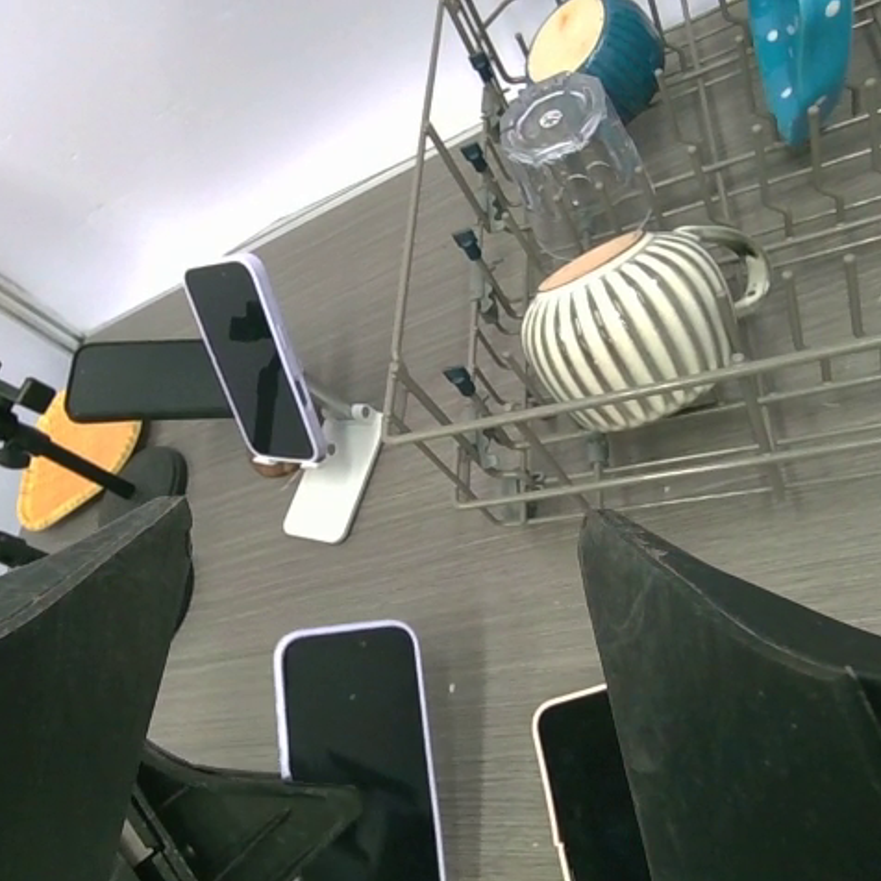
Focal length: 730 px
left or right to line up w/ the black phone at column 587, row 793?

right

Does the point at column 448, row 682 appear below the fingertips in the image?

yes

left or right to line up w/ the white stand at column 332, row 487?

left

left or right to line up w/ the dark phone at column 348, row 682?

left

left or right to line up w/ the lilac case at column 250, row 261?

left

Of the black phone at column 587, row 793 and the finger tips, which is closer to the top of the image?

the finger tips

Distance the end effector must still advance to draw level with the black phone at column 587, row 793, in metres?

0.013 metres

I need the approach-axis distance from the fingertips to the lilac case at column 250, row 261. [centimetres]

29.2 centimetres

